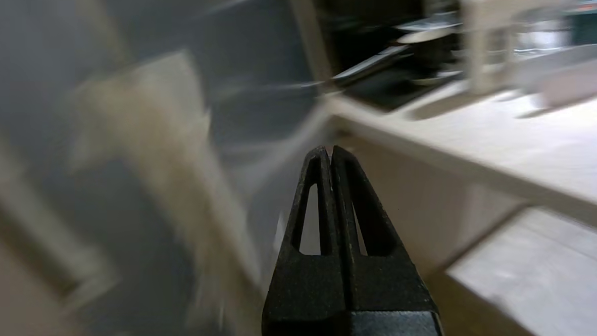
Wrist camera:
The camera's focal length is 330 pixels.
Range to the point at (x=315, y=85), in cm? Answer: The camera is 71.1 cm from the point at (x=315, y=85).
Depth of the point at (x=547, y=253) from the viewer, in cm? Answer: Estimated at 126.5 cm.
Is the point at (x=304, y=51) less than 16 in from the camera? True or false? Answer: False
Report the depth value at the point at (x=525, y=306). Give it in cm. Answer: Somewhere near 111.7 cm.
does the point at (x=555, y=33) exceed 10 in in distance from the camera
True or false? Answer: True
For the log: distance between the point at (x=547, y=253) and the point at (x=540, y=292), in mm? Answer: About 199 mm apart.
